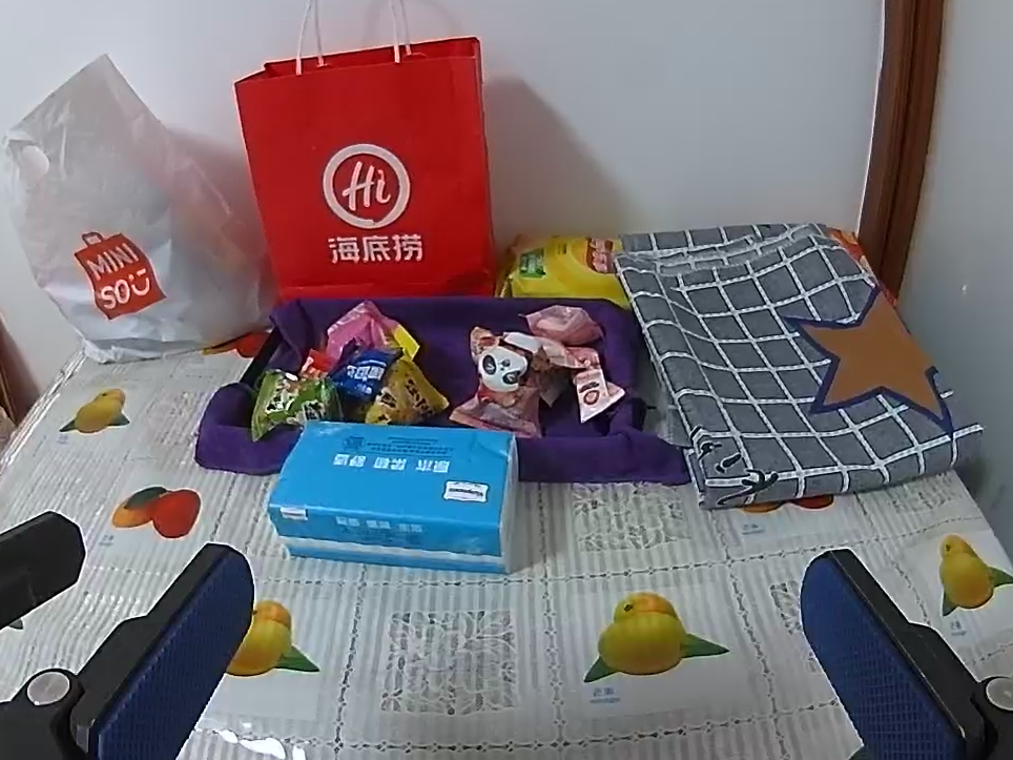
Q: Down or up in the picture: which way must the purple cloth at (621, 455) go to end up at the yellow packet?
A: Up.
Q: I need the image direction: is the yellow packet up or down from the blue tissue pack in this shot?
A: Up.
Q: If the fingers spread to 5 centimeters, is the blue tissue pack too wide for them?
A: Yes.
